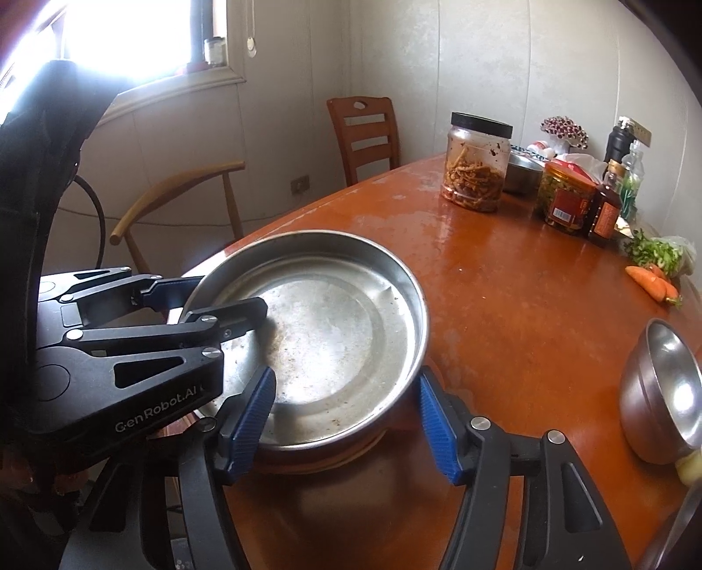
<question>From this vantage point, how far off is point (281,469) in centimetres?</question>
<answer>roughly 10.3cm</answer>
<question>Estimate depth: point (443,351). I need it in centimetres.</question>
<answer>roughly 17.8cm</answer>
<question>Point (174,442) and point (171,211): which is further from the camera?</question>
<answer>point (171,211)</answer>
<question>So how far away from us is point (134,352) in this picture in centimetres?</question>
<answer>roughly 7.6cm</answer>
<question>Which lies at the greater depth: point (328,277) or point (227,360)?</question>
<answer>point (328,277)</answer>
